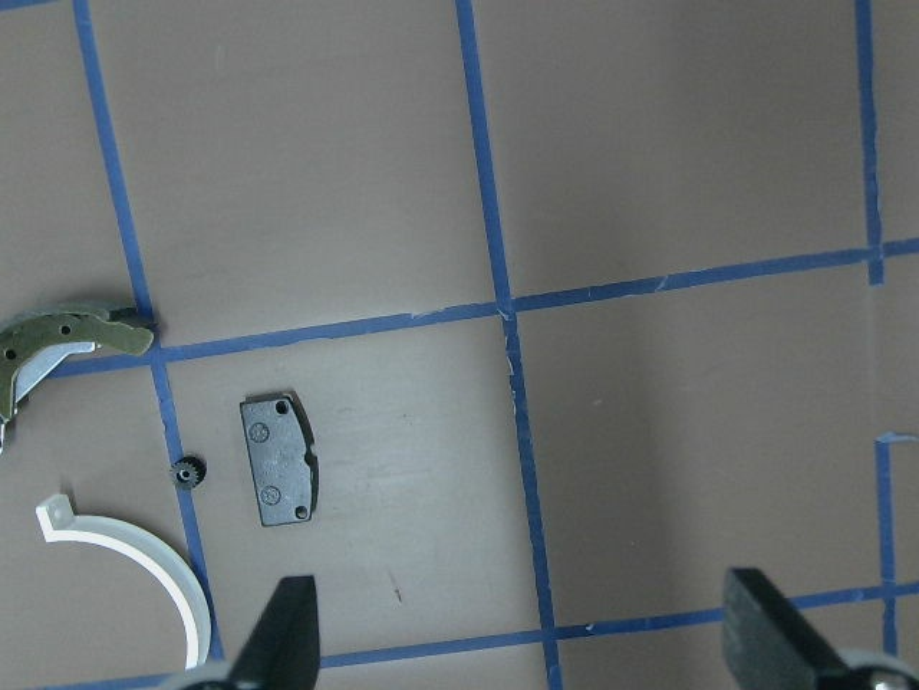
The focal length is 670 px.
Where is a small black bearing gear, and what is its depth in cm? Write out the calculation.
Position in the image: (190, 470)
Endpoints: (175, 484), (200, 459)
Apparent size = √((200 − 175)² + (484 − 459)²) = 35 px
Physical size ≈ 2.3 cm
Depth = focal length × physical size / apparent size = 670 × 2.3 / 35 = 44.0 cm
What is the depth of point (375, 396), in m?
0.452
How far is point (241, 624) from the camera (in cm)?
47.8
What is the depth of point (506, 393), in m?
0.450
